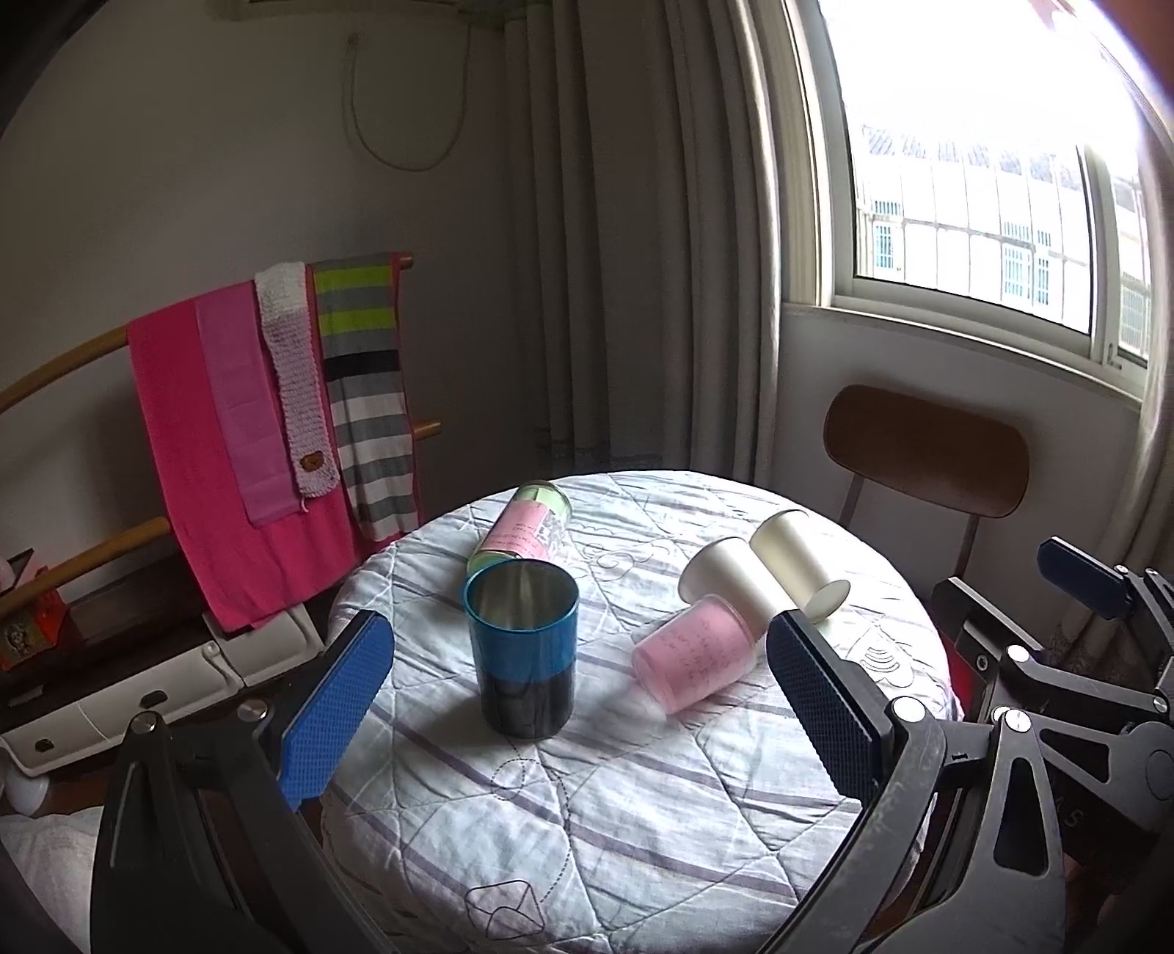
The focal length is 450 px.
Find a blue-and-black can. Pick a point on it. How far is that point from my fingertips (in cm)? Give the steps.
Where the fingertips would meet: at (576, 601), depth ≈ 13.1 cm
Blue-and-black can: at (519, 604), depth ≈ 26.7 cm
Ahead = object depth - fingertip depth = 26.7 - 13.1 = 13.6 cm
Right of the fingertips ≈ -3.5 cm
Down from the fingertips ≈ 3.9 cm
Distance = sqrt(ahead^2 + right^2 + down^2) = sqrt(13.6^2 + (-3.5)^2 + 3.9^2) = 14.6 cm
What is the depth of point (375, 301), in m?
0.959
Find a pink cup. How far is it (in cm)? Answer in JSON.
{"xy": [703, 650], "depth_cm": 26.3}
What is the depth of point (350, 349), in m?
0.948
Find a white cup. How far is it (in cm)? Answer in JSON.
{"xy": [780, 541], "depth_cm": 35.5}
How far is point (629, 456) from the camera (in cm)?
127.3
